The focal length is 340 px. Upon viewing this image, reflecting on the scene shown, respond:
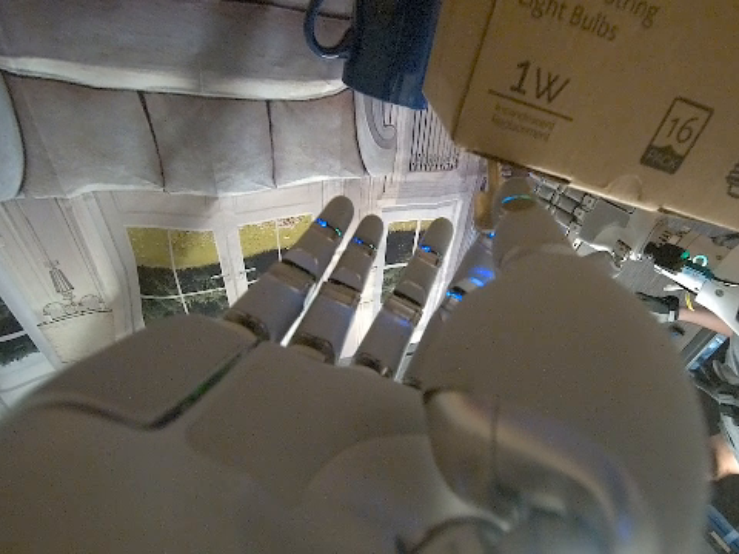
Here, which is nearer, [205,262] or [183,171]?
[183,171]

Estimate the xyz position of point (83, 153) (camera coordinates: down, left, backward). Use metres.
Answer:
(-0.181, 0.446, -0.610)

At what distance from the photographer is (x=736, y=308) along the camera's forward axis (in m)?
0.317

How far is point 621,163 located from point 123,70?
68.5 centimetres

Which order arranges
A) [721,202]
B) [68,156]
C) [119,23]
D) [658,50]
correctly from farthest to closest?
[68,156] > [119,23] > [721,202] > [658,50]

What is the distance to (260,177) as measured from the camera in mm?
669

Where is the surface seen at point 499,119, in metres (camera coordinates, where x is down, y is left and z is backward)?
(-0.053, -0.048, -0.121)

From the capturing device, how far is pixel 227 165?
0.638 metres

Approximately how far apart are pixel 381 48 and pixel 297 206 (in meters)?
0.487

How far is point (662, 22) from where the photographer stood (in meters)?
0.103

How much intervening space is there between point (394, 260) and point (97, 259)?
0.610 m

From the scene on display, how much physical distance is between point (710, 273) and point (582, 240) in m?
0.154

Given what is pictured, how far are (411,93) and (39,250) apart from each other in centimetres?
69.2

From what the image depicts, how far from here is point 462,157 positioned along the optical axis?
0.823m

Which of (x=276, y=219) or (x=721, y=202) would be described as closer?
(x=721, y=202)

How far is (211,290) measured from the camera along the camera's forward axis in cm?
75.4

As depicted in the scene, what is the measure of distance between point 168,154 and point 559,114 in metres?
0.674

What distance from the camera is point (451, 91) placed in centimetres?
12.2

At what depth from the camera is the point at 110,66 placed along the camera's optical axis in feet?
1.848

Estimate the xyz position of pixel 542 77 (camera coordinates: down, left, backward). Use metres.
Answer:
(-0.064, -0.061, -0.113)

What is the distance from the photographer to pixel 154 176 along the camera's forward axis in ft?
2.142

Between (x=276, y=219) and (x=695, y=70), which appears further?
(x=276, y=219)

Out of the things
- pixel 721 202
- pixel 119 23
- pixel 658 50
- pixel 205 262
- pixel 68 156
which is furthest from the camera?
pixel 205 262
